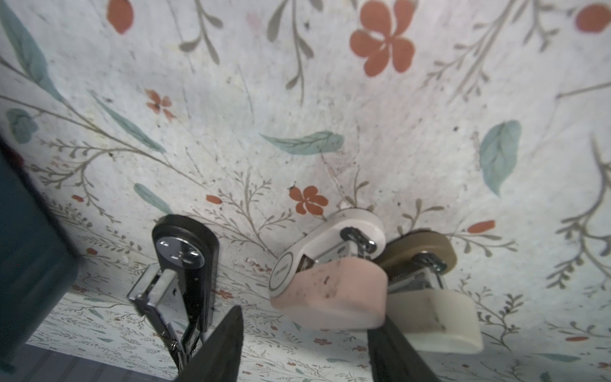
<question>From the camera, how far is the small pink stapler at <329, 294>?</question>
<answer>8.4 cm.</answer>
<question>Identify the one closer to the camera: the point at <167, 27> or the point at <380, 237>.</question>
<answer>The point at <167, 27>.</answer>
<question>Camera-wise, the point at <246, 173> or the point at <524, 35>, which is closer?</question>
<answer>The point at <524, 35>.</answer>
<question>For this image, determine the depth of the cream stapler at <438, 315>.</question>
<answer>7.9 cm.</answer>
<question>Not the pixel distance, the real one: how far is the point at <397, 221> from the cream stapler at <438, 315>?</question>
<answer>3.8 cm.</answer>
<question>Depth-wise, which is further back, the point at <67, 123> or the point at <546, 354>?</question>
<answer>The point at <546, 354>.</answer>
<question>From where this photo was taken, how far away is the point at <397, 221>?</question>
<answer>10.3 cm.</answer>
